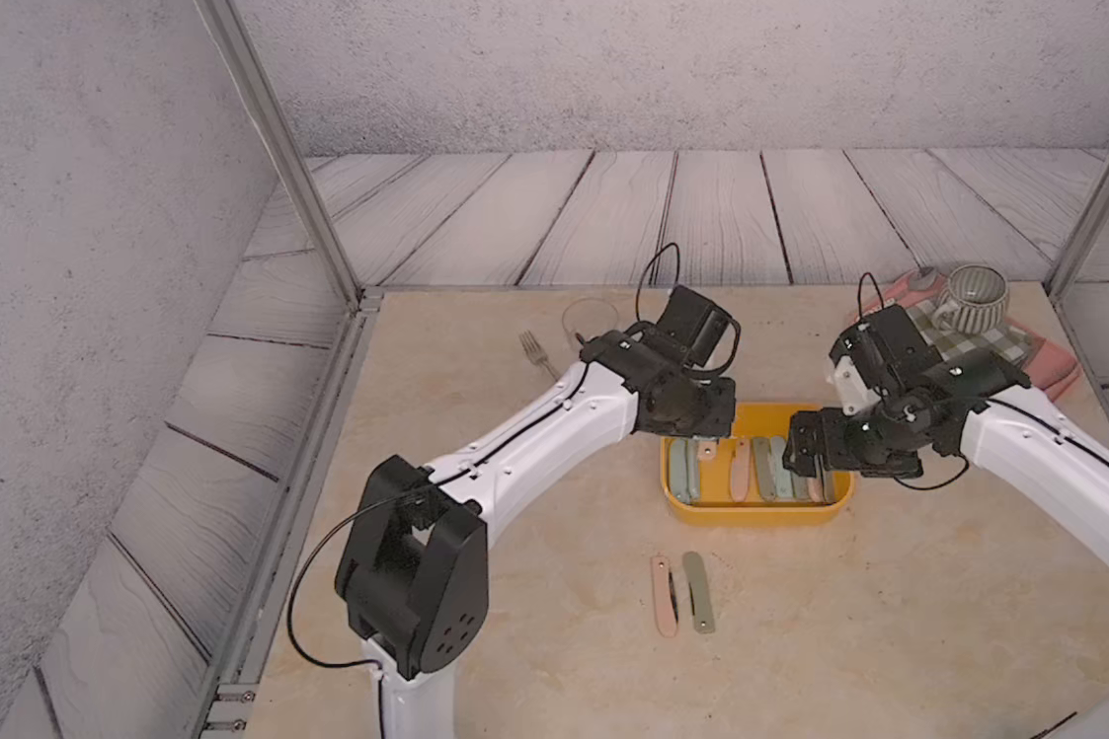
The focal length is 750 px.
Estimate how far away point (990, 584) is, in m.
0.909
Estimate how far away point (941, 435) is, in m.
0.600
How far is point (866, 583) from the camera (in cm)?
91.3
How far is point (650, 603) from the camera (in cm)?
89.3
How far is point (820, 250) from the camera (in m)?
1.224
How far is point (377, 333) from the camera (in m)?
1.199
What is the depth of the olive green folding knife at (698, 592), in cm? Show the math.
Edges: (690, 552), (706, 632)
Physical size ≈ 9.7 cm
Size in pixels = √((706 - 690)² + (632 - 552)²) = 82 px
Distance from the camera = focal length × physical size / size in pixels = 750 × 9.7 / 82 = 88.7 cm
